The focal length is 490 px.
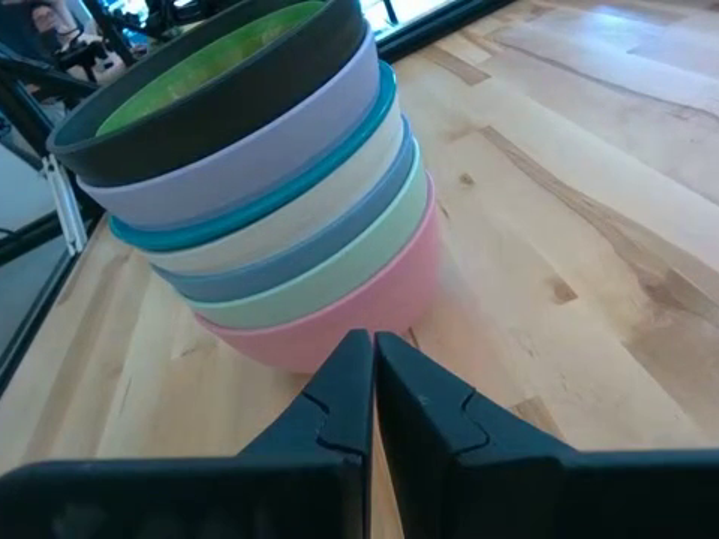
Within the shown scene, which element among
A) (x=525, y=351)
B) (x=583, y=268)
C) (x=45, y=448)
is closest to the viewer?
(x=525, y=351)

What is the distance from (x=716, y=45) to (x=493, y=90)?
0.174 meters

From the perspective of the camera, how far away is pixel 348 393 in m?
0.075

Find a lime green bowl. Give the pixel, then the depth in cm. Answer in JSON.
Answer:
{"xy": [211, 60], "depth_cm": 26.1}

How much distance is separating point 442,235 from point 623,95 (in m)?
0.187

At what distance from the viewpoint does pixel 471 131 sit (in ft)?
1.438

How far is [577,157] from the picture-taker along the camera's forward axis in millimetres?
343

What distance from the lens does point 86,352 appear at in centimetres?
41.9

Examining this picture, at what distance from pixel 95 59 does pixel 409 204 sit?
80.78 inches

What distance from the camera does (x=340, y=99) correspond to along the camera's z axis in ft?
0.578

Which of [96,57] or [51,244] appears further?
[96,57]

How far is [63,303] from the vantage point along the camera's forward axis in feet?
1.712

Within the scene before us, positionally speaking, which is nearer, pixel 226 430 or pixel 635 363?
pixel 635 363

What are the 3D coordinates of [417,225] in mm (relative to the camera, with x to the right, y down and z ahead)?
(25, -20, 220)

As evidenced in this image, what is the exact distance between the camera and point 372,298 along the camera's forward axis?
0.213m

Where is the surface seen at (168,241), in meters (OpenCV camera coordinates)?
(-0.073, -0.011, 0.184)

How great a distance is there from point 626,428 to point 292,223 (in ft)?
0.504

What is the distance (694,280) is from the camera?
234mm
